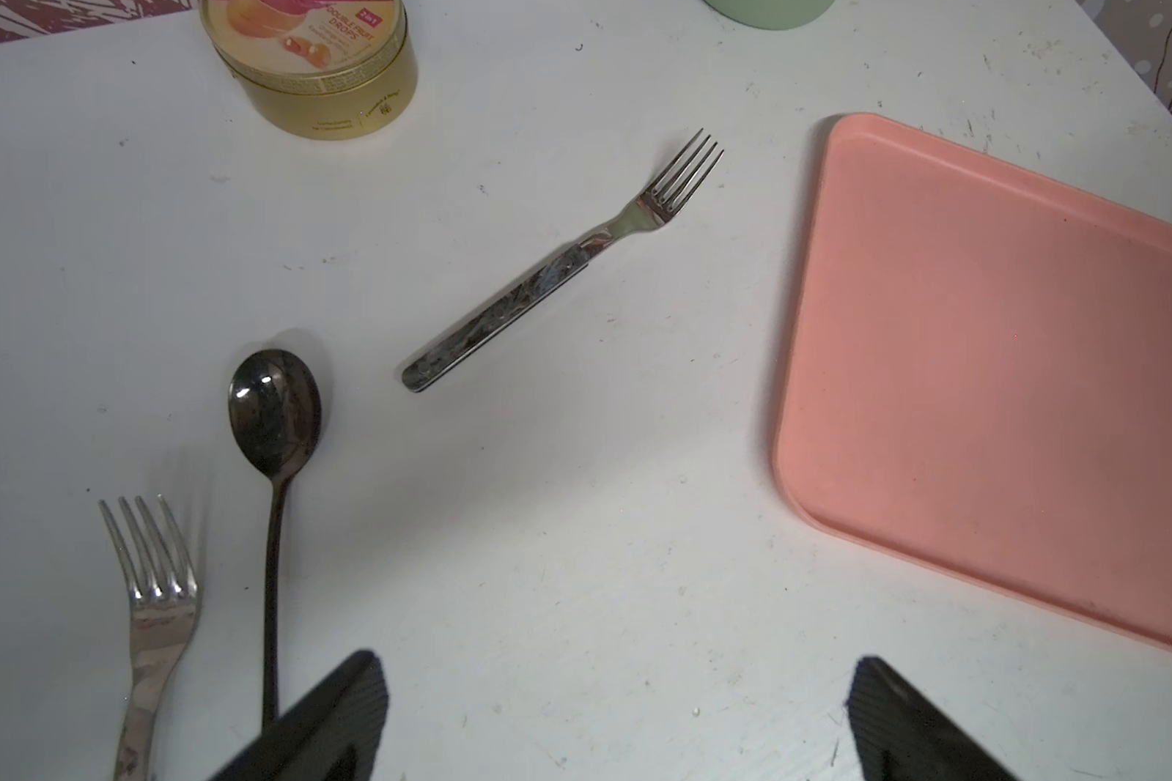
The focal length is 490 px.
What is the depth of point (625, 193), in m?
0.305
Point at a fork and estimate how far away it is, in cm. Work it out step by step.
Pixel: (676, 183)
Endpoints: (415, 391), (717, 149)
Size in pixels = √((717 - 415)² + (391 - 149)²) = 387 px
Actual size ≈ 23.6 cm
Depth = focal length × actual size / size in pixels = 490 × 23.6 / 387 = 29.9 cm
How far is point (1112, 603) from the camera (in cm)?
26.6
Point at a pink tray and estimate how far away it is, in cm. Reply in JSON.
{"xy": [1058, 397], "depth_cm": 30.3}
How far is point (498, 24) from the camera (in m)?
0.332
